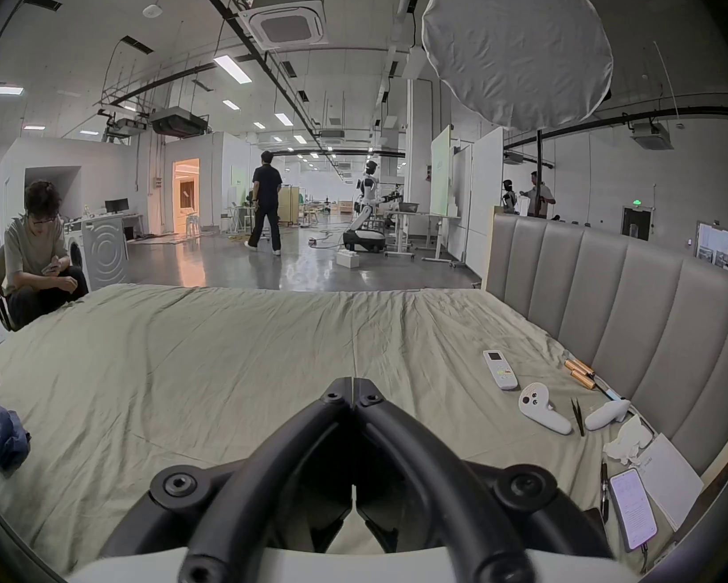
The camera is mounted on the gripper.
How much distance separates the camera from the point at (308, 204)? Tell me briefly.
6.549 m.
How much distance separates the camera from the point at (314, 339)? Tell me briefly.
0.658 m.
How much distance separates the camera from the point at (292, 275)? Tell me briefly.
2.926 m.
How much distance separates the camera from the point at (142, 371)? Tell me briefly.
0.414 m.
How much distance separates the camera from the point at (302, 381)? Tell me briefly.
0.496 m.
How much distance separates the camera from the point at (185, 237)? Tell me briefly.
5.152 m.
